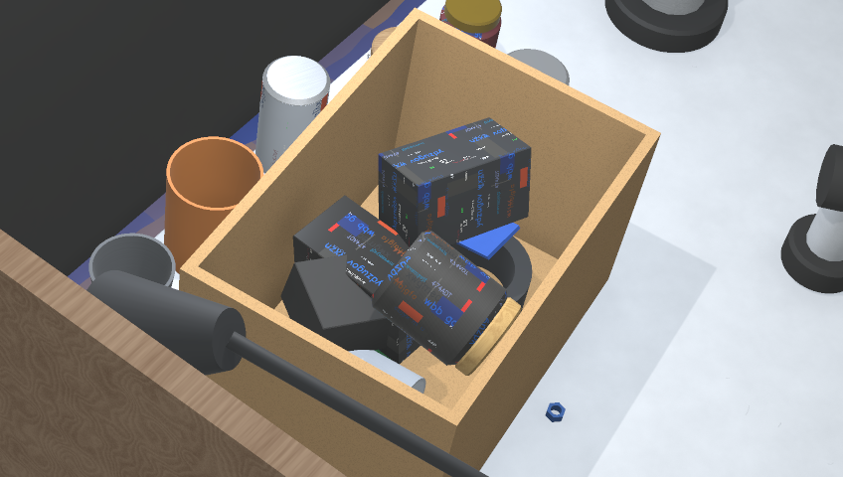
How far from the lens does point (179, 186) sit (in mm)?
1685

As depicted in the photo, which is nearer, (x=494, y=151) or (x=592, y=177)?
(x=494, y=151)

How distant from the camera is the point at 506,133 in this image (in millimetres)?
1572

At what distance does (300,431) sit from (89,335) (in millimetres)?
591

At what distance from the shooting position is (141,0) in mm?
2175

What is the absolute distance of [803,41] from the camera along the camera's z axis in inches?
79.48

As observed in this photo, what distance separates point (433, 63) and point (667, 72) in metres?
0.389

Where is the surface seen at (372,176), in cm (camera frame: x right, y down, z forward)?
(-4.9, -6.2, 176.0)

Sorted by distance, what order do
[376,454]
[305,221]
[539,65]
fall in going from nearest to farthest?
1. [376,454]
2. [305,221]
3. [539,65]

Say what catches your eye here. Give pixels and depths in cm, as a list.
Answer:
- nut (558, 408): 165.1 cm
- box (455, 183): 152.2 cm

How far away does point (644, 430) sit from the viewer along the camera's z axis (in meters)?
1.654

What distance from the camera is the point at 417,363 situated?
1663mm

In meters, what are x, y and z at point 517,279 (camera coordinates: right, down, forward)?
(0.091, 0.039, 1.680)

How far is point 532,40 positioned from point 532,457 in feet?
1.780

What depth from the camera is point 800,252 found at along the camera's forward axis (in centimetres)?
177.1

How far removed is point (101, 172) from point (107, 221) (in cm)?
11.4

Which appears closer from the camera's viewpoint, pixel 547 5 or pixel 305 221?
pixel 305 221

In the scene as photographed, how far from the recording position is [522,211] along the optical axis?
1586 millimetres
